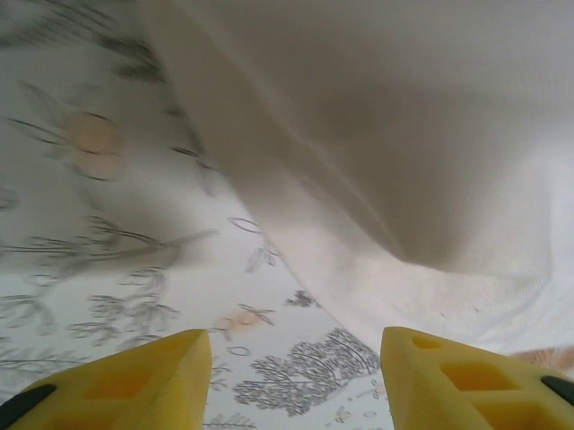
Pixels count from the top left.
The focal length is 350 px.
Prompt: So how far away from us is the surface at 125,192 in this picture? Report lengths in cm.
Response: 9.3 cm from the camera.

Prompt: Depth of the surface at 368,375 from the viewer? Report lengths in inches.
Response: 6.7 in, roughly.

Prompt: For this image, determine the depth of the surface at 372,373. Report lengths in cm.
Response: About 16.9 cm from the camera.

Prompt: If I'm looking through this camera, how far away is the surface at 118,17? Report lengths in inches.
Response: 2.9 in.

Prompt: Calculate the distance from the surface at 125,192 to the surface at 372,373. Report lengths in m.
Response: roughly 0.141 m

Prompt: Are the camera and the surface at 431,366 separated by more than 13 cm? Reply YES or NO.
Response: NO.

